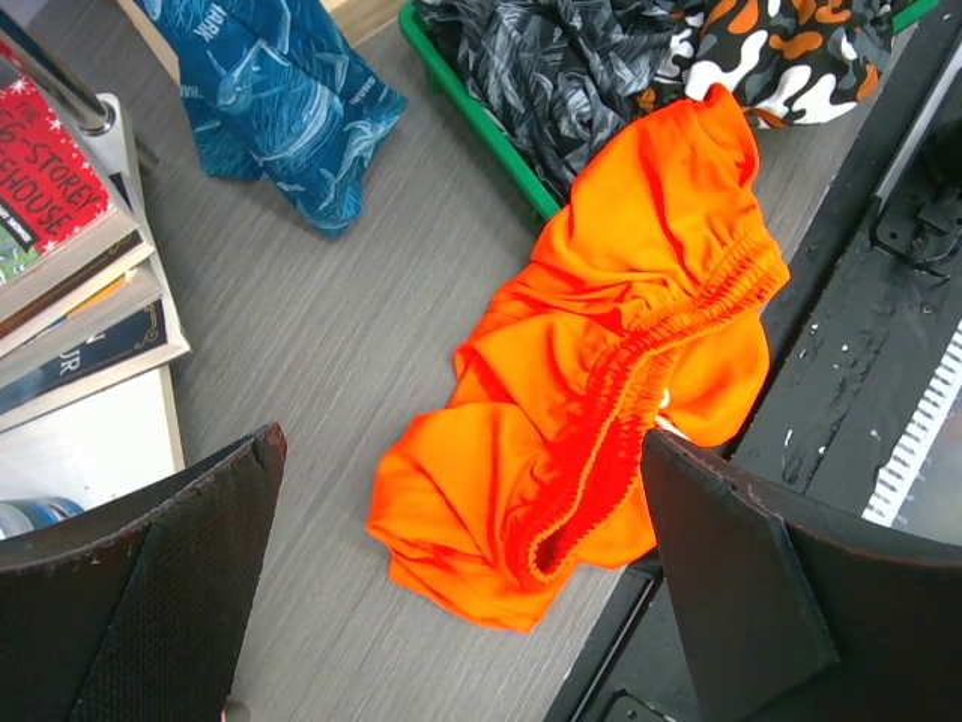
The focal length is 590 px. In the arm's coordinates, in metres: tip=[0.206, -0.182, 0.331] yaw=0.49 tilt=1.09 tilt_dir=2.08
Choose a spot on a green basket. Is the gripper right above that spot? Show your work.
Green basket: at (546, 203)
Where the gripper would land: (488, 472)
Offset right in the image ~ 0.043 m
Offset up in the image ~ 0.193 m
Image right, in the arm's axes = (cos(yaw), sin(yaw)) = (cos(0.49), sin(0.49)) = (0.882, 0.471)
Image up, in the arm's axes = (-sin(yaw), cos(yaw)) = (-0.471, 0.882)
Move = offset right * image right + offset up * image up = 0.043 * (0.882, 0.471) + 0.193 * (-0.471, 0.882) = (-0.053, 0.190) m
Target = tip + move = (0.206, -0.182) + (-0.053, 0.190) = (0.153, 0.008) m
Distance to move = sqrt((-0.053)**2 + 0.190**2) = 0.197 m
Lined up (within 0.02 m)? 0.197 >= 0.02, so no
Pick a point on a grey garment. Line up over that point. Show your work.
Grey garment: at (559, 68)
Where the gripper would land: (488, 472)
Offset right in the image ~ 0.054 m
Offset up in the image ~ 0.290 m
Image right, in the arm's axes = (cos(yaw), sin(yaw)) = (cos(0.49), sin(0.49)) = (0.882, 0.471)
Image up, in the arm's axes = (-sin(yaw), cos(yaw)) = (-0.471, 0.882)
Move = offset right * image right + offset up * image up = 0.054 * (0.882, 0.471) + 0.290 * (-0.471, 0.882) = (-0.089, 0.281) m
Target = tip + move = (0.206, -0.182) + (-0.089, 0.281) = (0.117, 0.099) m
Distance to move = sqrt((-0.089)**2 + 0.281**2) = 0.295 m
Lined up already (within 0.02 m)? 0.295 >= 0.02, so no
